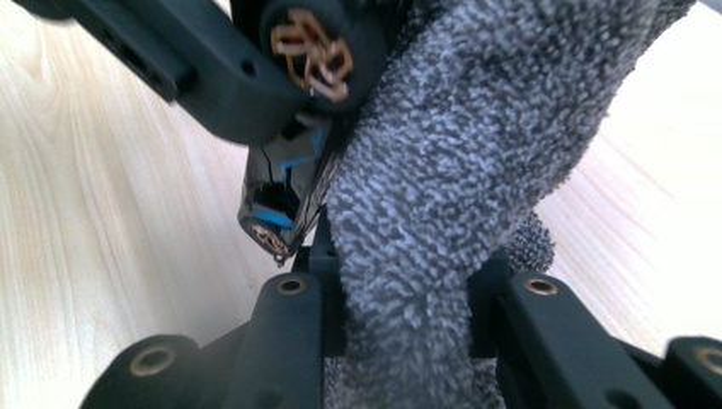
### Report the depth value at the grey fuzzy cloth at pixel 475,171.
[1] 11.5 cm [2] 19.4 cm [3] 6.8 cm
3

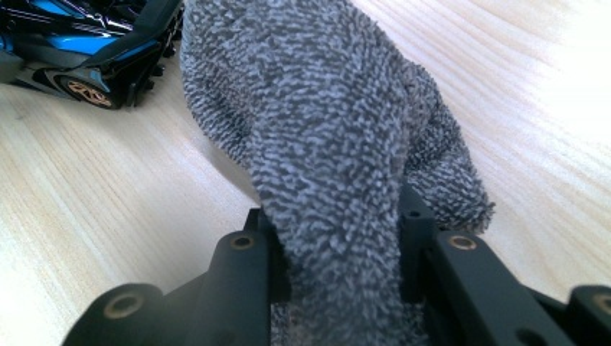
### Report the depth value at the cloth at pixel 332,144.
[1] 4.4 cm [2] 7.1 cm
2

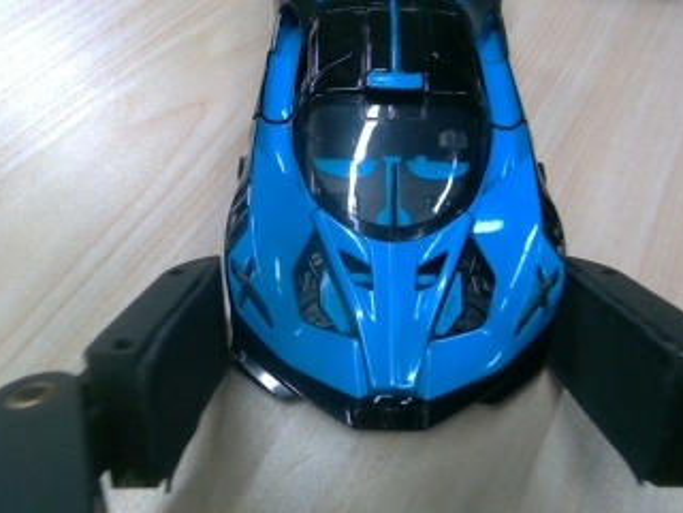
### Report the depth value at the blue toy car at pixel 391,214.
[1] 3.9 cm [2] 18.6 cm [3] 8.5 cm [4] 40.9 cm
3

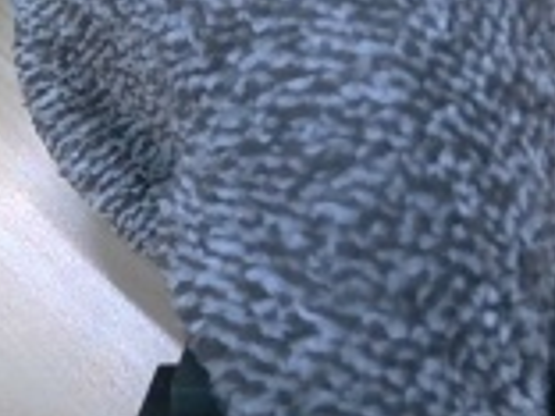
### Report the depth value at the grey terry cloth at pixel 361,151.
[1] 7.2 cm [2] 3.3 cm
1

